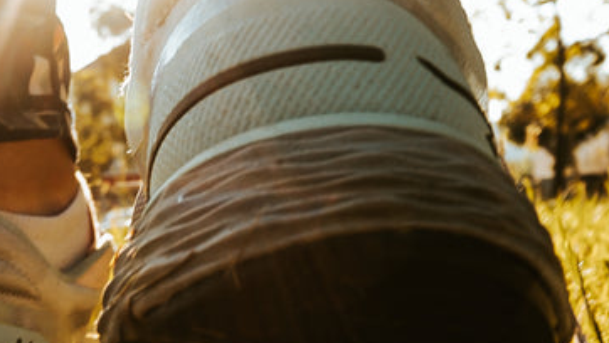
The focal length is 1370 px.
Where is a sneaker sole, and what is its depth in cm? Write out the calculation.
Location: (338, 308)
Edges: (108, 303), (571, 318)
Size in pixels = √((571 − 108)² + (318 − 303)²) = 463 px
Actual size ≈ 9.2 cm
Distance from the camera = focal length × actual size ÷ size in pixels = 1370 × 9.2 ÷ 463 = 27.2 cm
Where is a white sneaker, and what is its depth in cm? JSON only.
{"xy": [323, 182], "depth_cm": 27.0}
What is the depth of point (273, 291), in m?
0.269
